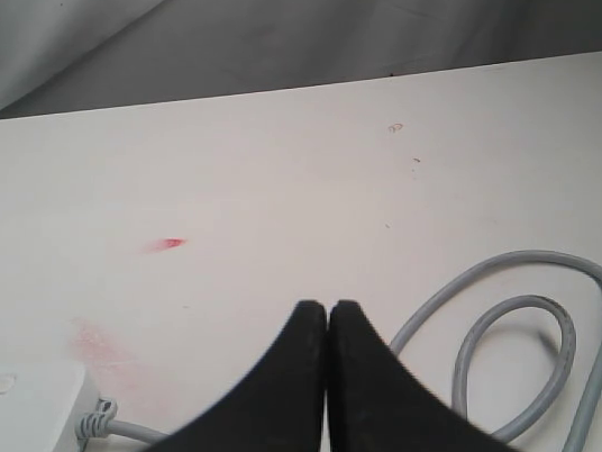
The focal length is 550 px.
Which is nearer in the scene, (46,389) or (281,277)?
(46,389)

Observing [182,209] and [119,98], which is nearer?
[182,209]

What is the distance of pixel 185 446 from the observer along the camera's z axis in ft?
0.21

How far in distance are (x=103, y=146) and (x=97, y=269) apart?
0.22m

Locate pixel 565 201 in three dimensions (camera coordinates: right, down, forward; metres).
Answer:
(0.208, -0.019, 0.431)

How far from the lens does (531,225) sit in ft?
1.35

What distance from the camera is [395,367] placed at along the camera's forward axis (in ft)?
0.29

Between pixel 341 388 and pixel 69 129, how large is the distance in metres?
0.66

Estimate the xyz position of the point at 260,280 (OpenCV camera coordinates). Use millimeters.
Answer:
(-30, 40, 406)

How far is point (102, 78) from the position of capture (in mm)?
984

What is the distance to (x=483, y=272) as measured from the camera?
38.0 centimetres

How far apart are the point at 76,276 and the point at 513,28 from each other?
812 millimetres

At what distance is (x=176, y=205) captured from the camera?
1.642ft

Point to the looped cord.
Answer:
[536, 349]

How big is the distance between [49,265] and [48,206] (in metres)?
0.10

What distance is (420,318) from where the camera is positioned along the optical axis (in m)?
0.35

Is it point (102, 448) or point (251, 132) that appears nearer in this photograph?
point (102, 448)

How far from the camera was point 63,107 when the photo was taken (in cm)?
102.0
